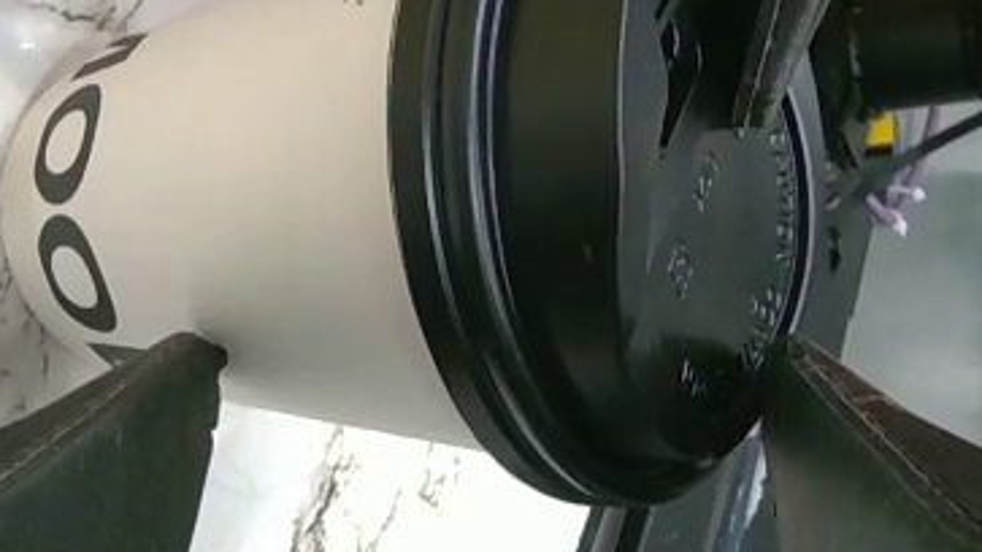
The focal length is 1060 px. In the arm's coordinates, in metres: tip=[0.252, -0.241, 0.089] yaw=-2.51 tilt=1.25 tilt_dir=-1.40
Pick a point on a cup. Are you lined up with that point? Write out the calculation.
Cup: at (428, 171)
Spot straight below the gripper: (478, 360)
Error right in the image ≈ -0.037 m
Error up in the image ≈ 0.019 m
Image right, in the arm's axes = (cos(yaw), sin(yaw)) = (cos(-2.51), sin(-2.51)) = (-0.807, -0.590)
Image up, in the arm's axes = (-sin(yaw), cos(yaw)) = (0.590, -0.807)
Move = error right × image right + error up × image up = -0.037 × (-0.807, -0.590) + 0.019 × (0.590, -0.807) = (0.041, 0.006) m
New position = tip + move = (0.252, -0.241) + (0.041, 0.006) = (0.293, -0.235) m
Length of the move = √(0.041² + 0.006²) = 0.041 m
Lined up (within 0.02 m)? 0.041 ≥ 0.02, so no
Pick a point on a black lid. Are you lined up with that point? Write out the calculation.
Black lid: at (604, 242)
Spot straight below the gripper: (478, 360)
Error right in the image ≈ -0.026 m, ignoring height (the point only appears right of the landing spot because of the viewpoint)
Error up in the image ≈ 0.012 m
Image right, in the arm's axes = (cos(yaw), sin(yaw)) = (cos(-2.51), sin(-2.51)) = (-0.807, -0.590)
Image up, in the arm's axes = (-sin(yaw), cos(yaw)) = (0.590, -0.807)
Move = error right × image right + error up × image up = -0.026 × (-0.807, -0.590) + 0.012 × (0.590, -0.807) = (0.028, 0.006) m
New position = tip + move = (0.252, -0.241) + (0.028, 0.006) = (0.280, -0.235) m
Length of the move = √(0.028² + 0.006²) = 0.029 m
Lined up (within 0.02 m)? 0.029 ≥ 0.02, so no
